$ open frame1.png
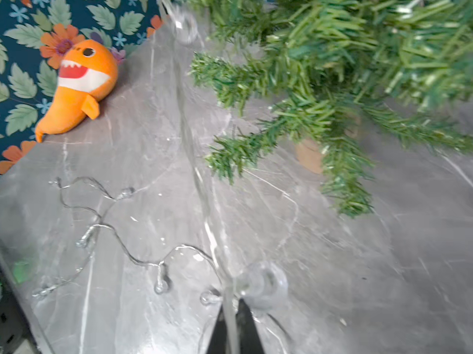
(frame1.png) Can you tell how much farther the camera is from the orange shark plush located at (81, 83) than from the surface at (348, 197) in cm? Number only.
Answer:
28.0
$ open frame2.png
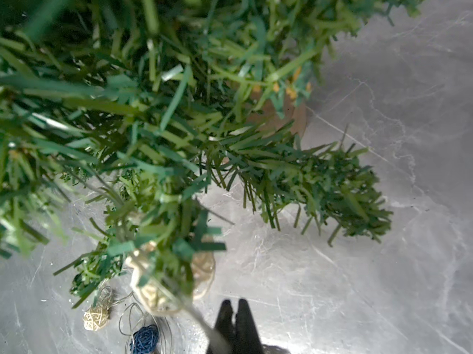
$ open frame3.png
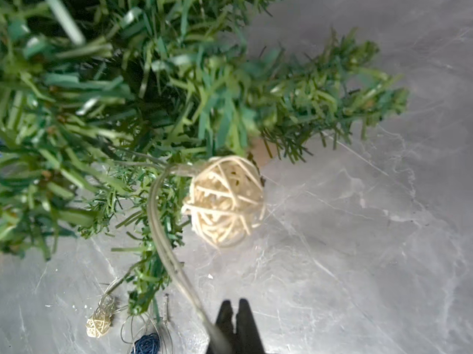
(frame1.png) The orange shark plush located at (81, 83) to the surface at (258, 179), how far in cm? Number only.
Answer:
40.4
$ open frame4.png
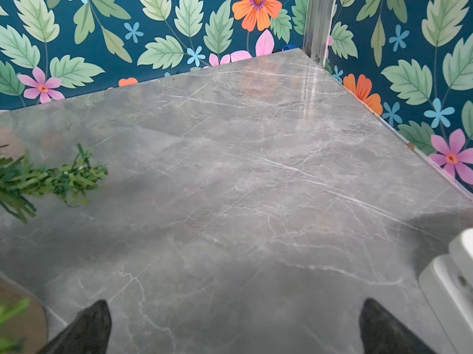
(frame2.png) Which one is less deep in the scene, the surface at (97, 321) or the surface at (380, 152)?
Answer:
surface at (380, 152)
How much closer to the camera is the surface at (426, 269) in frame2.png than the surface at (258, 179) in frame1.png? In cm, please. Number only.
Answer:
16.4
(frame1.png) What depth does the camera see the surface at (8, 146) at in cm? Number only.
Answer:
56.4
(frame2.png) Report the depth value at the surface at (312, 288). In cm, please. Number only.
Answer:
23.2
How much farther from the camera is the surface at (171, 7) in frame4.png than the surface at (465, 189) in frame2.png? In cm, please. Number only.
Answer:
16.4
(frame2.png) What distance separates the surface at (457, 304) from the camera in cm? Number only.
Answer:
19.1
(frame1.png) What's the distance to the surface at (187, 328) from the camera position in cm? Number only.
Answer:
29.0
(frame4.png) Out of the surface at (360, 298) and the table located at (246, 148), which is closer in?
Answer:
surface at (360, 298)
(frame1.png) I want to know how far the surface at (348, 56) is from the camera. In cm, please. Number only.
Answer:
13.4
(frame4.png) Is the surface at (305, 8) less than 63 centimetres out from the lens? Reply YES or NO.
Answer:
YES.
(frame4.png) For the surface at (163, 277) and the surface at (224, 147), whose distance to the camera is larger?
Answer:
surface at (224, 147)
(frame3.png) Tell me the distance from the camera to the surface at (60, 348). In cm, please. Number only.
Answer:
36.3
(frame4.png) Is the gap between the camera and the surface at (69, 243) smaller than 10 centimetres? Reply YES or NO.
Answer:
NO.
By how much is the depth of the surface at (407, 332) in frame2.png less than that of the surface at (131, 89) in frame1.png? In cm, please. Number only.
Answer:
35.7
